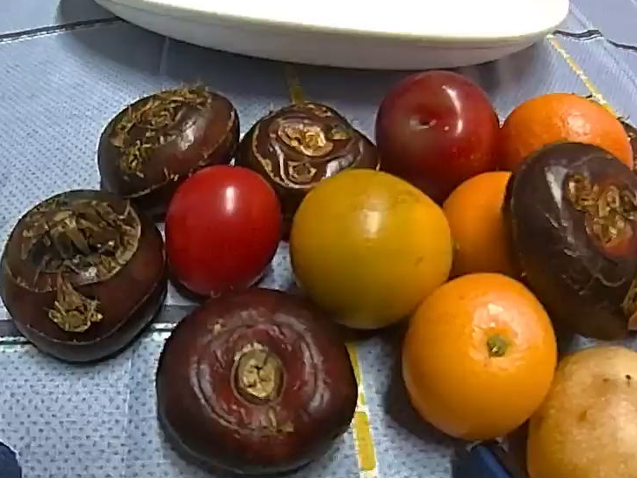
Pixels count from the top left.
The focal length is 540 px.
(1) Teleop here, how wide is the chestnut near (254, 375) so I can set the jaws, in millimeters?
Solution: Approximately 39 mm.
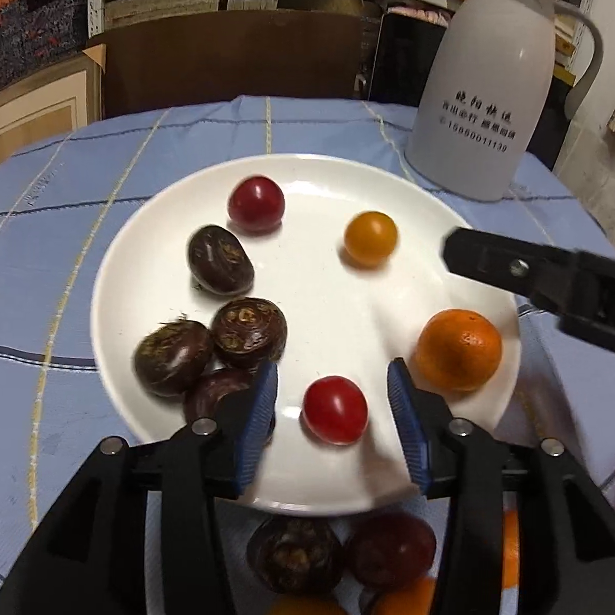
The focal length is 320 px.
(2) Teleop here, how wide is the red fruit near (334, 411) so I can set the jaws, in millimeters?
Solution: Approximately 28 mm.
